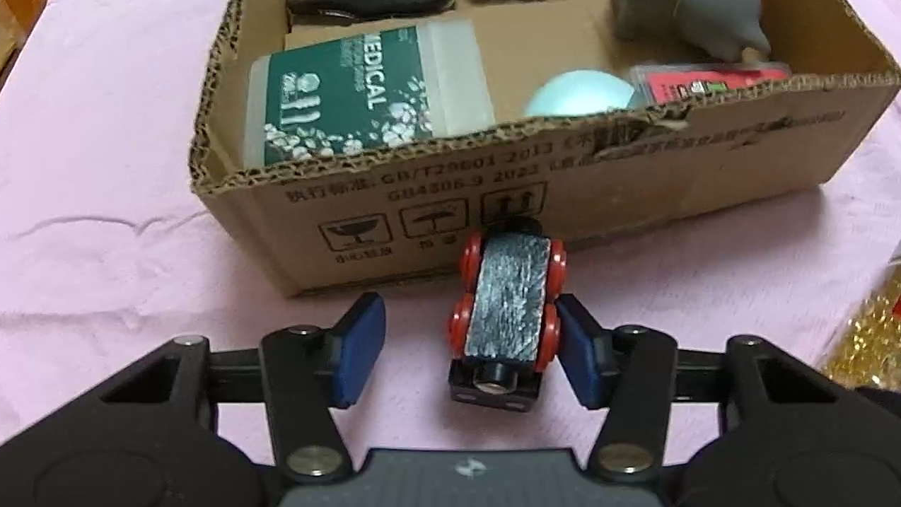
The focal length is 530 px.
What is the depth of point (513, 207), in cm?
16.1
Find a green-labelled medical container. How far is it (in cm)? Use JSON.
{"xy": [356, 98], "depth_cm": 16.8}
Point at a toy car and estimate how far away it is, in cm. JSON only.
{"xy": [506, 307], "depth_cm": 13.8}
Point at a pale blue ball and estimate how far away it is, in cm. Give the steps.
Location: (579, 95)
Opposite edges: (532, 95), (635, 90)
Size in pixels = sqrt((635 - 532)^2 + (95 - 90)^2) = 103 px
Actual size: about 4.1 cm
Depth = focal length * actual size / size in pixels = 530 * 4.1 / 103 = 21.1 cm
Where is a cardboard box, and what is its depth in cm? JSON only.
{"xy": [689, 165], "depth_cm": 16.2}
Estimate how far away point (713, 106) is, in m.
0.137
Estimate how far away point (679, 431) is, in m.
0.159
